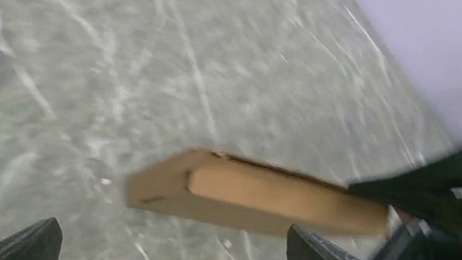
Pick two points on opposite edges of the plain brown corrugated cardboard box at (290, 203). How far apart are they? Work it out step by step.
Actual span ≈ 21.5 cm
Edges: (140, 172), (386, 223)
Span in the image = √((386 - 140)² + (223 - 172)²) = 251 px
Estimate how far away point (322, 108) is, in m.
0.585
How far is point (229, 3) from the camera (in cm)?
56.4
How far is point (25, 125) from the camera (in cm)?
37.7
